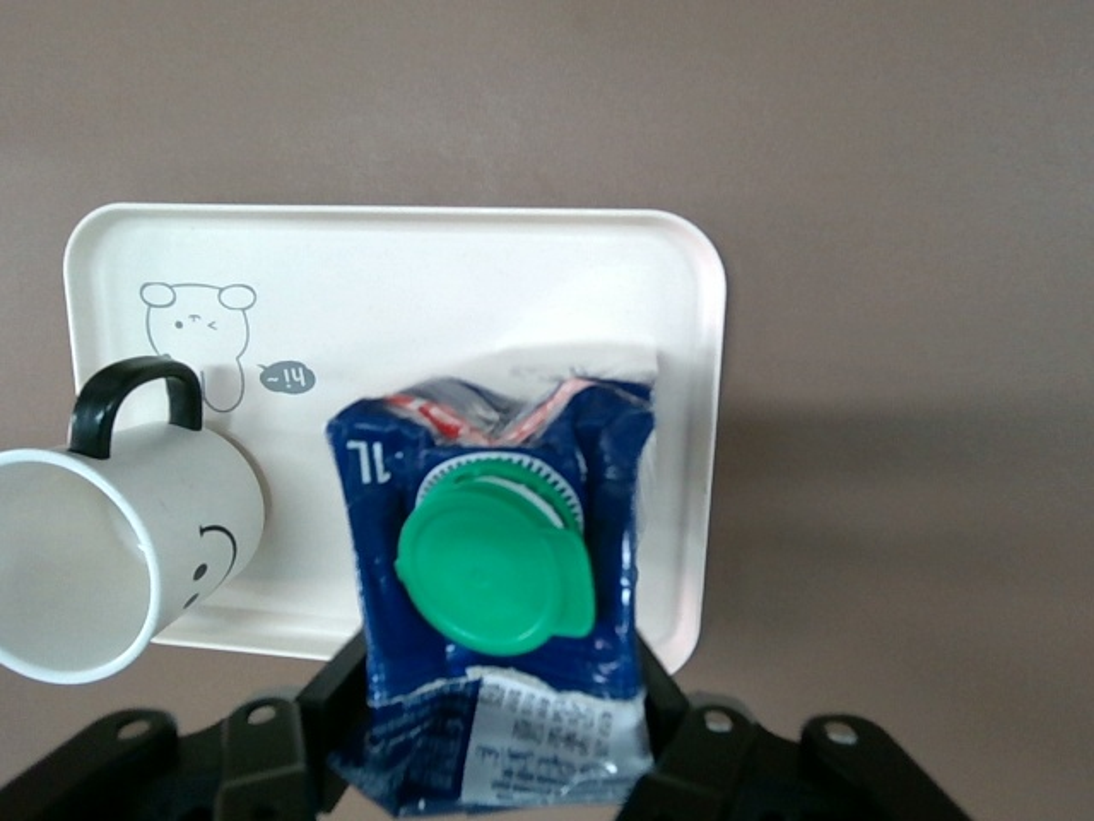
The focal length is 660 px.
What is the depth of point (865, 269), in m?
0.28
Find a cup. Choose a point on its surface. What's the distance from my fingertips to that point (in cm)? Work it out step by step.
Where the fingertips would meet: at (507, 654), depth: about 16.4 cm
Cup: at (108, 572), depth: about 30.1 cm
Ahead = object depth - fingertip depth = 30.1 - 16.4 = 13.7 cm
Right of the fingertips: about -19.3 cm
Down from the fingertips: about 1.3 cm
Straight-line distance = sqrt(ahead^2 + right^2 + down^2) = sqrt(13.7^2 + (-19.3)^2 + 1.3^2) = 23.7 cm
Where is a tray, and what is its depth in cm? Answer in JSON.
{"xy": [335, 307], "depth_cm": 31.4}
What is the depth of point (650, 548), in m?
0.31
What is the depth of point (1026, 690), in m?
0.31
